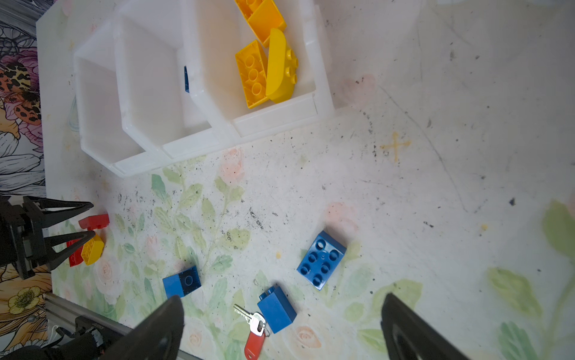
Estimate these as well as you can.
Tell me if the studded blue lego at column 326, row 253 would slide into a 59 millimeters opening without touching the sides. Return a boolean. True
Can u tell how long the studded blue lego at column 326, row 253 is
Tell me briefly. Around 50 millimeters long.
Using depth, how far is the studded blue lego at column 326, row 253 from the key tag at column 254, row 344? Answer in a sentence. I'd say 166 millimeters.
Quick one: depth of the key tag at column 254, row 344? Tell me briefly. About 268 millimeters from the camera.
